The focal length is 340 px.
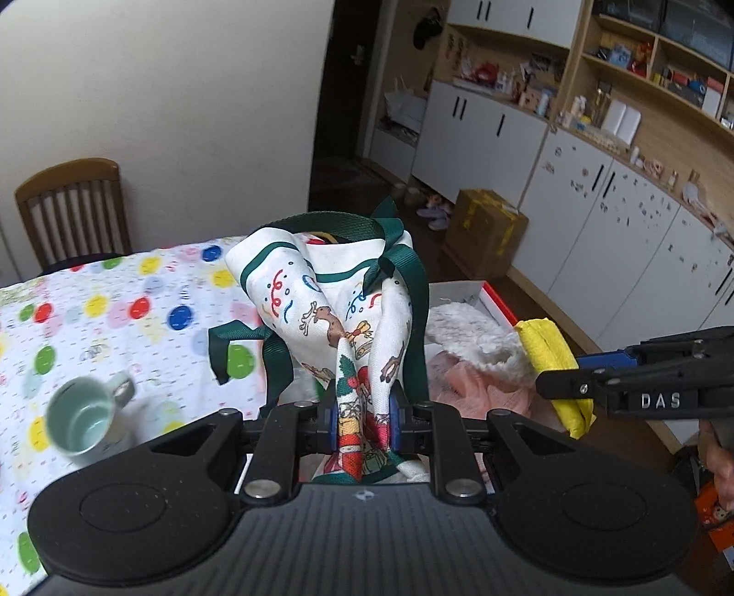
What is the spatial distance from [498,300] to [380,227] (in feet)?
0.850

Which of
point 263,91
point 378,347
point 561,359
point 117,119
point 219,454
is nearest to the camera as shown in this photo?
point 219,454

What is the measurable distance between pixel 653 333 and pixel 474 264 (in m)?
1.028

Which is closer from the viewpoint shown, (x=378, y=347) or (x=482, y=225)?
(x=378, y=347)

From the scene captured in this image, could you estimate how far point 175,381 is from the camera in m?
0.340

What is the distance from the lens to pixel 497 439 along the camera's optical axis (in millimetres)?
81

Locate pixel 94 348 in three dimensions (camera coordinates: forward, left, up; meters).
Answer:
(0.340, 0.347, -0.055)

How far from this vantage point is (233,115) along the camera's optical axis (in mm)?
953

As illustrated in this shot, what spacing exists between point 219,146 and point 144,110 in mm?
301

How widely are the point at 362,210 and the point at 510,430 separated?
2.281 meters

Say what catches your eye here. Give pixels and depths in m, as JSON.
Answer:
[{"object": "dotted tablecloth", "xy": [138, 294], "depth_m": 0.421}, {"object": "yellow cloth", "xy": [551, 362], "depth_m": 0.192}, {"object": "pale green mug", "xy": [87, 420], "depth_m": 0.252}, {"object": "white Christmas-print cloth bag", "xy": [330, 298], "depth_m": 0.153}]

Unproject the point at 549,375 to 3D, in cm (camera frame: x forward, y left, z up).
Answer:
(18.1, -11.1, -4.2)

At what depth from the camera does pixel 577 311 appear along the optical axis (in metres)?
1.547

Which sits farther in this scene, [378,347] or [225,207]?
[225,207]

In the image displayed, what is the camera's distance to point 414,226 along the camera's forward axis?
2.191 metres

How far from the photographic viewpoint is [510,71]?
1.740 meters

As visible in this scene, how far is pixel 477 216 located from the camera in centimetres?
167.4

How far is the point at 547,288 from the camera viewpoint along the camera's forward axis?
168.3 centimetres
